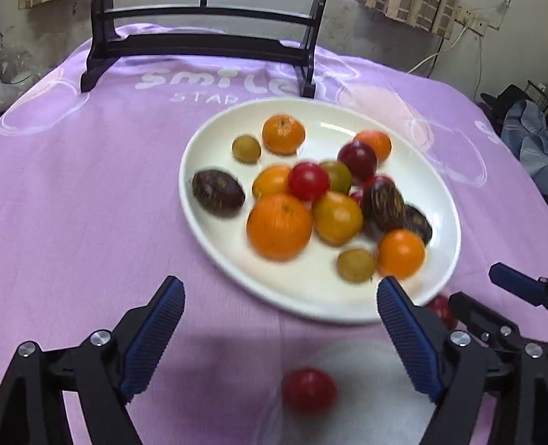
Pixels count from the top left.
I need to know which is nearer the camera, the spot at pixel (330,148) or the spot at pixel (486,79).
spot at pixel (330,148)
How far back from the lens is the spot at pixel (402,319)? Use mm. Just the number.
90
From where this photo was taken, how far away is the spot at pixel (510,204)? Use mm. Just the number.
314
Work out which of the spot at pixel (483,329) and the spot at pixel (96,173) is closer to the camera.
spot at pixel (483,329)
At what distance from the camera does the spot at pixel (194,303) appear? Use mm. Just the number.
183
